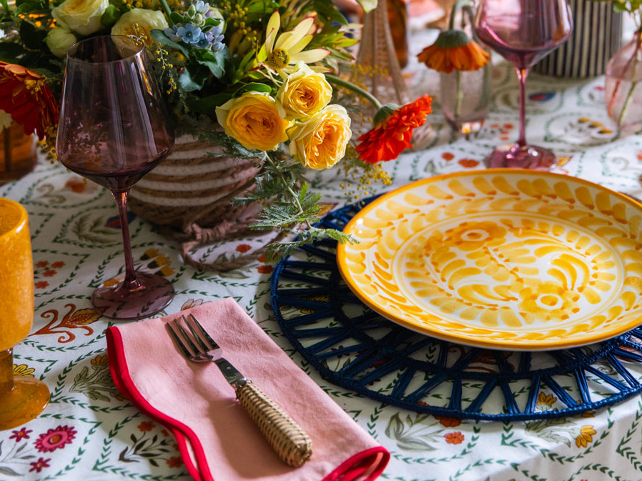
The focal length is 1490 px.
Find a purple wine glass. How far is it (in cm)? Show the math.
Pixel: (115, 149)
Opposite edges: (104, 38), (135, 319)
Size in the image = sqrt((135 - 104)**2 + (319 - 38)**2) = 283 px
True size ~ 22.9 cm
Depth = focal length * true size / size in the image = 1490 * 22.9 / 283 = 120.6 cm
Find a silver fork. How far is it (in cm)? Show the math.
Pixel: (244, 392)
Opposite edges: (174, 319), (307, 459)
Size in the image = sqrt((307 - 174)**2 + (459 - 319)**2) = 193 px
True size ~ 14.5 cm
Depth = focal length * true size / size in the image = 1490 * 14.5 / 193 = 111.9 cm
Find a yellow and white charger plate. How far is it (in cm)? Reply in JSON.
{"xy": [510, 258], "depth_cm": 129.7}
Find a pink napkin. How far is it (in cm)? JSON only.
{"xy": [229, 424], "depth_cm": 111.7}
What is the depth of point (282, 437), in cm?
108.1
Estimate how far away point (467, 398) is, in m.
1.141
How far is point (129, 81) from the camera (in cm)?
118.2
